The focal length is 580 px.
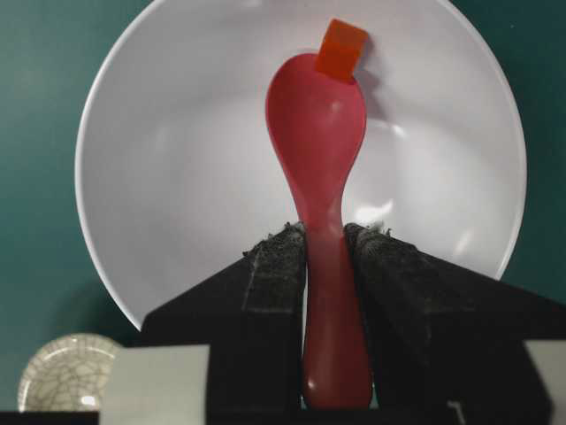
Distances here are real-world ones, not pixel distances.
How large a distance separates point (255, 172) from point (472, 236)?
0.324ft

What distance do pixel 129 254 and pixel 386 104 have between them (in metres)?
0.122

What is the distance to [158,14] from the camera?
204 millimetres

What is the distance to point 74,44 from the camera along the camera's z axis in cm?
26.9

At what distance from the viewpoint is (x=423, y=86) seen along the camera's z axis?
229 millimetres

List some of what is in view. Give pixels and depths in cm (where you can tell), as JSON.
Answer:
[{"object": "spoon", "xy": [317, 133]}, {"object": "red block", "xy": [342, 50]}, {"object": "bowl", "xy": [178, 177], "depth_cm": 24.7}]

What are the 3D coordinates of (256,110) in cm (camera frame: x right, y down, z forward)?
(-1.1, -4.9, 25.4)

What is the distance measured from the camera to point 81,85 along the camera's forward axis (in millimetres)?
271

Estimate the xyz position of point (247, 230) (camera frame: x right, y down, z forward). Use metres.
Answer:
(-0.015, 0.004, 0.259)

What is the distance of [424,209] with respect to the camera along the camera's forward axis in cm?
23.6

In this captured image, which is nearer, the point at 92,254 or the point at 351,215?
the point at 92,254

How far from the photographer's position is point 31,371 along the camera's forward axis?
254mm

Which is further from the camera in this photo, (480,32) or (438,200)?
(480,32)

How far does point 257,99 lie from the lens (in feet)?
0.829

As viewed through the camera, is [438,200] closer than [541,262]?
Yes

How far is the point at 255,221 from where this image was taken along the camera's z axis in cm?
26.0

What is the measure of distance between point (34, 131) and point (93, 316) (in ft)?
0.306

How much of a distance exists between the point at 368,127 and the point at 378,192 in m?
0.029
